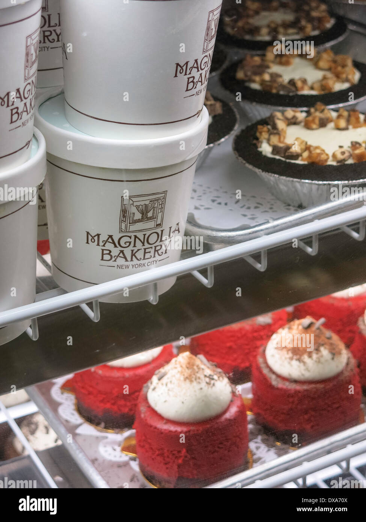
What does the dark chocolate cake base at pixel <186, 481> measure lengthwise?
Around 6.3 centimeters.
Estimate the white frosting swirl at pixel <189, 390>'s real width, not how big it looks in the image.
Around 5.4 centimeters.
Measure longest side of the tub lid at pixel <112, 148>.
Around 8.9 centimeters.
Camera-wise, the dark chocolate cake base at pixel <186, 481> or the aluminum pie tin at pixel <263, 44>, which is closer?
The dark chocolate cake base.
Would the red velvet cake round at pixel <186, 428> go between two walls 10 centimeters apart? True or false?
True.
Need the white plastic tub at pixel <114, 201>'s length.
Around 11.9 centimeters.
